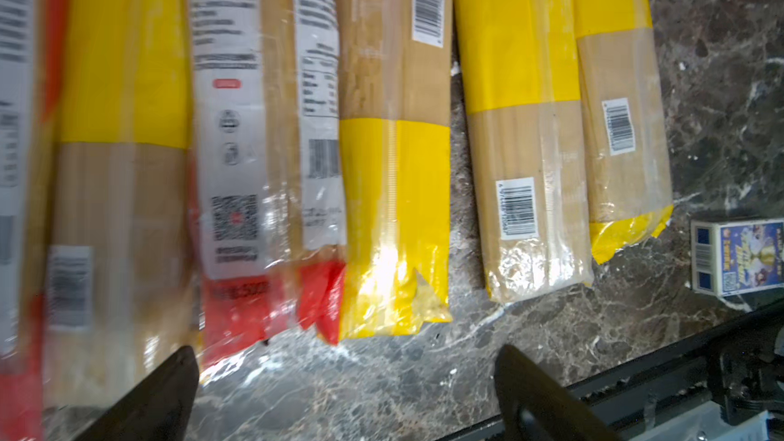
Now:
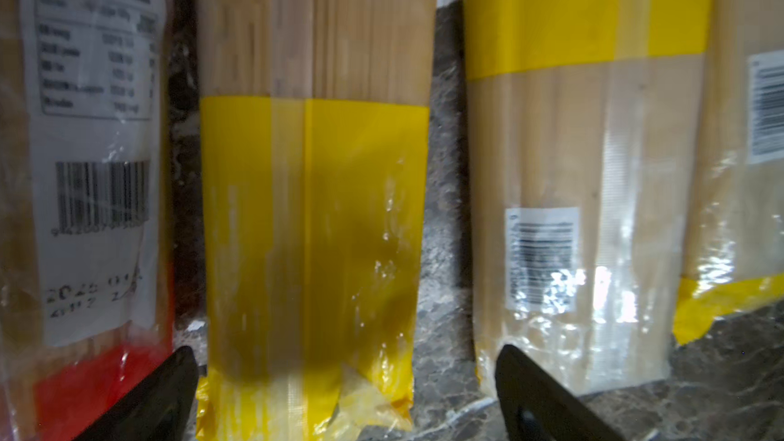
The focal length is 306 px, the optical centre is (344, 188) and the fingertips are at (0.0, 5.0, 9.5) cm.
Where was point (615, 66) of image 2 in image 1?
[541, 105]
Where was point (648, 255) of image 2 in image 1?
[571, 203]
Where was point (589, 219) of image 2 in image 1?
[539, 183]
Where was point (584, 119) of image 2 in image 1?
[529, 131]
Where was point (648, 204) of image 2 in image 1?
[566, 175]
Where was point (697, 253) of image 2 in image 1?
[596, 206]
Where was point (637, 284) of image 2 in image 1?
[568, 220]
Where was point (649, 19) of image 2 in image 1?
[552, 83]
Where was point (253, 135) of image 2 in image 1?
[374, 136]
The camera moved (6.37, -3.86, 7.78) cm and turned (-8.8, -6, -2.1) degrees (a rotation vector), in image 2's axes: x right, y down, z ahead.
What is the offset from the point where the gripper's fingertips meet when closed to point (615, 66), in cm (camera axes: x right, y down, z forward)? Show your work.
Same point in image 1: (541, 105)
Lens distortion: small, but non-square pixels can throw off triangulation
Depth by eye ≈ 10.3 cm
Right of the camera ≈ 9.2 cm
Down from the camera ≈ -3.9 cm
From the fingertips = (right, down, depth) - fingertips = (9.2, -3.9, 10.3) - (0.0, 5.0, 9.5) = (9.2, -8.9, 0.8) cm
Between the fingers? no
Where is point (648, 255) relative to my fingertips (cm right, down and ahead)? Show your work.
Same point in image 1: (571, 203)
Lens distortion: small
With the camera's turn undone = (571, 203) rotated by (8.8, 6, 2.1) degrees = (626, 165)
Parallax in y = 165 - 255 = -90 px
Pixels from centre = 165 - 188 = -23 px
Depth = (focal length × move down - pixels from centre × move ahead) / parallax = (306 × (-3.86) - (-23) × 7.78) / (-90) = (-1181.16 - (-178.94)) / (-90) = -1002.22 / (-90) = 11.1 cm
Right of the camera = (x - centre x) × depth / focal length = (648 - 344) × 11.1 / 306 = 11.0 cm
Down from the camera = (y - centre y) × depth / focal length = (255 - 188) × 11.1 / 306 = 2.4 cm
From the fingertips = (right, down, depth) - fingertips = (11.0, 2.4, 11.1) - (0.0, 5.0, 9.5) = (11.0, -2.6, 1.6) cm
Between the fingers? no
